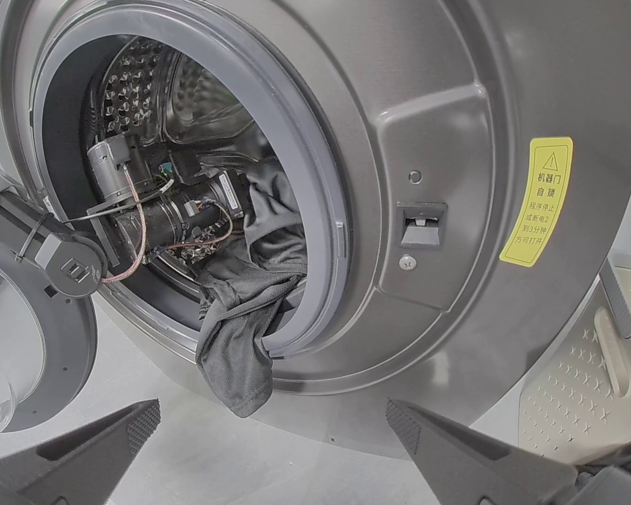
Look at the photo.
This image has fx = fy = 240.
closer to camera: the floor at x=249, y=478 or point x=213, y=342? Format: JSON Answer: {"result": "point x=213, y=342"}
distance from camera to point x=294, y=149 in m? Format: JSON Answer: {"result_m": 0.101}
If you measured from the camera, would point x=115, y=455 or point x=200, y=78 be closer? Format: JSON Answer: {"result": "point x=115, y=455"}
What's the distance from my viewpoint to point x=116, y=341 in m? Format: JSON Answer: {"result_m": 0.650}
How far from the camera would you say point x=354, y=76 is in m? Format: JSON Answer: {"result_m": 0.082}
Let me know the depth of point x=162, y=135. Use m. Format: JSON Answer: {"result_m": 0.430}
Measure the floor at x=249, y=478 to point x=354, y=76, straight line. Use m. Format: JSON Answer: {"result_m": 0.578}
